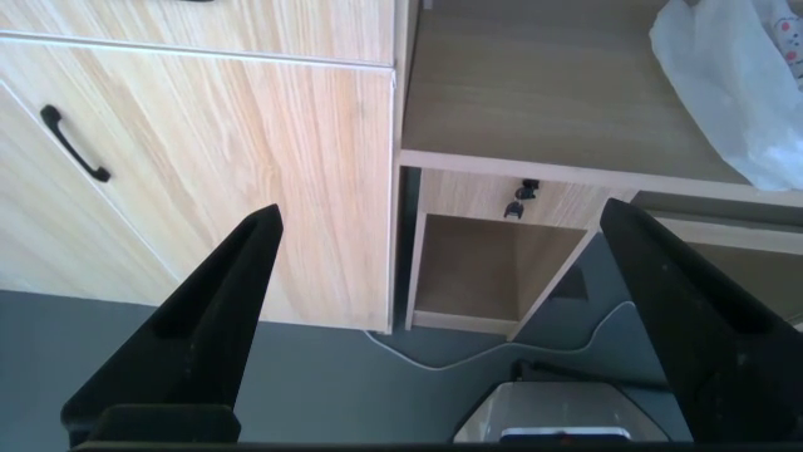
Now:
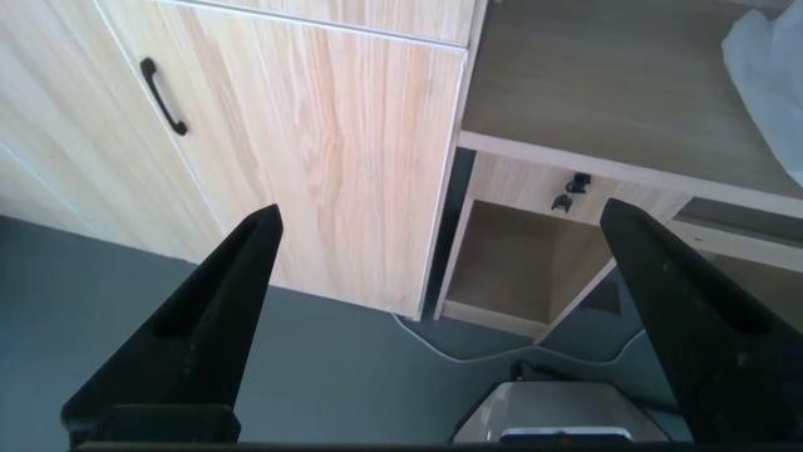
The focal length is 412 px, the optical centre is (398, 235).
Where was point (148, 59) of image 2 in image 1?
[49, 106]
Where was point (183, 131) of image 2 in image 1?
[106, 177]
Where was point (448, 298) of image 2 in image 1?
[417, 308]
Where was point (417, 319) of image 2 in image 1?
[388, 332]
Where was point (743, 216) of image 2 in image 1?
[689, 203]
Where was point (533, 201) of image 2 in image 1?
[486, 210]
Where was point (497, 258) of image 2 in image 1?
[461, 260]
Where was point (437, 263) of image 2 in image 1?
[401, 274]
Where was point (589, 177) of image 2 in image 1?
[536, 183]
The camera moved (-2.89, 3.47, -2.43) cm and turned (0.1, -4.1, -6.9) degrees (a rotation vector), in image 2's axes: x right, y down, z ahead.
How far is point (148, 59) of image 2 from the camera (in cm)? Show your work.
Same point in image 1: (49, 106)
Lens distortion: small
Without the rotation = (49, 106) rotated by (-0.1, 4.1, 6.9) degrees = (114, 77)
Parallax in x = 114 - 148 = -34 px
Pixels from centre = 114 - 398 = -284 px
Depth = (focal length * move right - pixels from centre * move ahead) / parallax = (412 * (-2.89) - (-284) * (-2.43)) / (-34) = (-1190.68 - 690.12) / (-34) = -1880.8 / (-34) = 55.3 cm
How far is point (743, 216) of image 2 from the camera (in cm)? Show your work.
Same point in image 1: (689, 203)
Lens distortion: small
Without the rotation = (689, 203) rotated by (-0.1, 4.1, 6.9) degrees = (737, 241)
Parallax in y = 241 - 216 = 25 px
Pixels from centre = 241 - 235 = 6 px
Depth = (focal length * move down - pixels from centre * move ahead) / parallax = (412 * 3.47 - 6 * (-2.43)) / 25 = (1429.64 - (-14.58)) / 25 = 1444.22 / 25 = 57.8 cm
